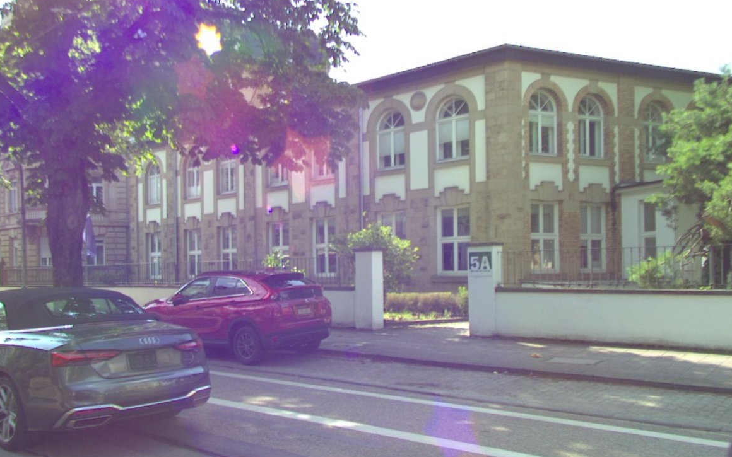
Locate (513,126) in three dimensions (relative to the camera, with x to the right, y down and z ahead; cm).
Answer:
(445, -300, 1992)

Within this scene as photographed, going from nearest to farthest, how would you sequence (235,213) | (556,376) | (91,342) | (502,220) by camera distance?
1. (91,342)
2. (556,376)
3. (502,220)
4. (235,213)

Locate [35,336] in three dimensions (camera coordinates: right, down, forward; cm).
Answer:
(-291, 92, 525)

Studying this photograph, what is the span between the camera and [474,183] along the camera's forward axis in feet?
66.9

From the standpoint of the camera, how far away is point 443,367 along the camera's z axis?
1047 cm

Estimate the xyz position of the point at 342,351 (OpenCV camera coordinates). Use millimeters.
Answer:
(-441, 2276, 11911)

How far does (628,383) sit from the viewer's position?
879 centimetres

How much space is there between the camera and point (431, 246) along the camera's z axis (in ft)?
69.5

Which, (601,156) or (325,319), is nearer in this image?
(325,319)

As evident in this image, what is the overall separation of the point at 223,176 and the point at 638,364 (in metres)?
21.6

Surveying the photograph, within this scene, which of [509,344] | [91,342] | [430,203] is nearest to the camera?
[91,342]

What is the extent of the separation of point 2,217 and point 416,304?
1353 inches

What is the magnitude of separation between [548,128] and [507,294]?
9793 mm

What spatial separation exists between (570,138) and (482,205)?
3.63m

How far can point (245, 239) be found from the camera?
2633 centimetres

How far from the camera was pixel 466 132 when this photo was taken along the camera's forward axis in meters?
21.0

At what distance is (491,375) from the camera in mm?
9688

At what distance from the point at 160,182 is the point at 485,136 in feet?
55.5

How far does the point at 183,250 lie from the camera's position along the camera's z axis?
95.1ft

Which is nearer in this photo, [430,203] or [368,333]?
[368,333]

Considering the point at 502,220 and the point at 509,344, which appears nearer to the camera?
the point at 509,344

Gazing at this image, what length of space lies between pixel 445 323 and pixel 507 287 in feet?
11.8

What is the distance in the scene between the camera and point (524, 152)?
20.2 metres
